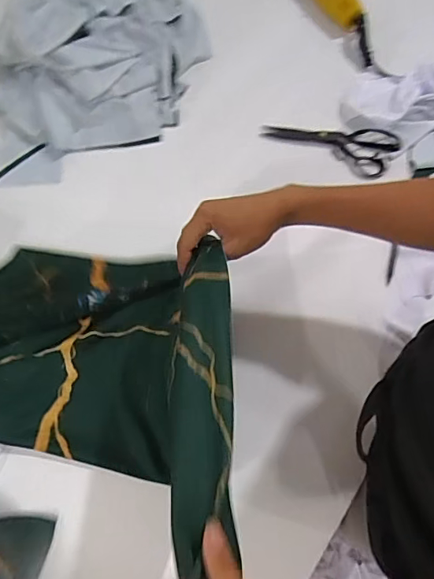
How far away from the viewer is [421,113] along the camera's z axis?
76.0cm

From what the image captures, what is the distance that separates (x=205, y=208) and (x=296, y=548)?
39.0 cm

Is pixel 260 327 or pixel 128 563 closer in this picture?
pixel 128 563

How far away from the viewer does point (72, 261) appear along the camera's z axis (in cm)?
70.1

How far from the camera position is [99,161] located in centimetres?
77.5

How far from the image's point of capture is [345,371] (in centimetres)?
62.0

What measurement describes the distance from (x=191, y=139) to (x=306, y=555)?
62.8cm

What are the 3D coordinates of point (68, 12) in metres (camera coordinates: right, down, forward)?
(-0.254, -0.480, 0.824)

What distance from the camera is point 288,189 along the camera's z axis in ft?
1.708

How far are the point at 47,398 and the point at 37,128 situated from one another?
439 mm

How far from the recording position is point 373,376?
24.05 inches

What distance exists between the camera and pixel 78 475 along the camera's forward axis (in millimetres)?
587

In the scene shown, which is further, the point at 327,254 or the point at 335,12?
the point at 335,12

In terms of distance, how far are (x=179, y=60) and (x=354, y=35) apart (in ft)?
1.131

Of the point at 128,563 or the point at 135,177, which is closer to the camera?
the point at 128,563

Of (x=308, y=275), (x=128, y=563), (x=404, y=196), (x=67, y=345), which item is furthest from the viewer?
(x=308, y=275)

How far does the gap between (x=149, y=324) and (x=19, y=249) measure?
26.1 cm

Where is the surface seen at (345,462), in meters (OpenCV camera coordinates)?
(0.152, 0.200, 0.553)

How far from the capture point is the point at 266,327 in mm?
640

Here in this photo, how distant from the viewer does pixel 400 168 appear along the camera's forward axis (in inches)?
29.00

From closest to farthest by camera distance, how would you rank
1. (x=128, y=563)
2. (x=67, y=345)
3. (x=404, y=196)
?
1. (x=404, y=196)
2. (x=128, y=563)
3. (x=67, y=345)

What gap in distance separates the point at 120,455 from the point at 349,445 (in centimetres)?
27.3

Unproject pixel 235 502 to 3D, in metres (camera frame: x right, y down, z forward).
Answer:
(0.024, 0.247, 0.567)
